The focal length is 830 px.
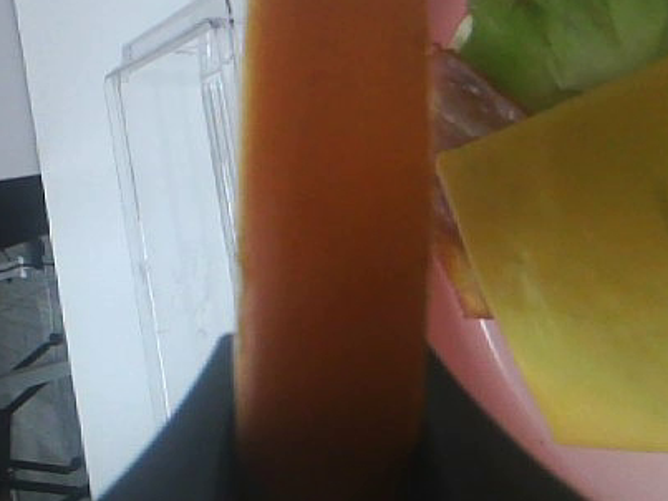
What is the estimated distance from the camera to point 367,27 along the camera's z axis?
79 millimetres

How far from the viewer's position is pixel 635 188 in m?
0.183

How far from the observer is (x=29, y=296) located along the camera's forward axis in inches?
163.23

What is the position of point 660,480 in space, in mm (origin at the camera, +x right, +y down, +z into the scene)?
(86, 60, 231)

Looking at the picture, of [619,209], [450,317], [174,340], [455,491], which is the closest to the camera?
[455,491]

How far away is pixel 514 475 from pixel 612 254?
118 mm

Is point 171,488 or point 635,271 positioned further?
point 635,271

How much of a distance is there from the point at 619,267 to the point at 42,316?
13.390 feet

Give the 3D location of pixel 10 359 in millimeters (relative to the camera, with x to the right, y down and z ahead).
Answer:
(-1824, 608, 4709)

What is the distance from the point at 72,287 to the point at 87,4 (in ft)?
0.838

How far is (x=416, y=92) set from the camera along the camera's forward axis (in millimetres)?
80

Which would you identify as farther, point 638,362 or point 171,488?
point 638,362

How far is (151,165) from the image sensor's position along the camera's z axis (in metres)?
0.503

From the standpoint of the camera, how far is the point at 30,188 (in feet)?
5.005

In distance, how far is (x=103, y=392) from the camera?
676mm

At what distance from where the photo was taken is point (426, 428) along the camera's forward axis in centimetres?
9.1

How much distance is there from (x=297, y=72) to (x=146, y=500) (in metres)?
0.042

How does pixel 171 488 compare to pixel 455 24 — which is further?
pixel 455 24

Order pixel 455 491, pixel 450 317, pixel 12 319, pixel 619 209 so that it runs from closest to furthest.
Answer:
1. pixel 455 491
2. pixel 619 209
3. pixel 450 317
4. pixel 12 319

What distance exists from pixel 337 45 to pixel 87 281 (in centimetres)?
62.2

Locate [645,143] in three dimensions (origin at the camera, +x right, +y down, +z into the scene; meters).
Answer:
(0.066, -0.023, 0.179)

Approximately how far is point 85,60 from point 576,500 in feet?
1.857

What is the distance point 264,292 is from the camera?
0.080 m
